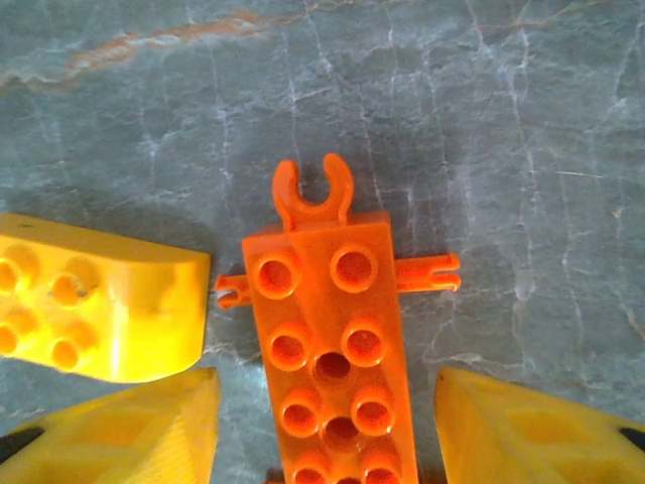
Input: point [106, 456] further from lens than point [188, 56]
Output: no
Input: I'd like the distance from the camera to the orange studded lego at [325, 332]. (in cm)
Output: 8.5 cm
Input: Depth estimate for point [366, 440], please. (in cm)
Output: 8.9 cm
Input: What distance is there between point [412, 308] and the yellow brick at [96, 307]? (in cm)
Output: 7.7 cm
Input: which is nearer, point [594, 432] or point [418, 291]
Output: point [594, 432]
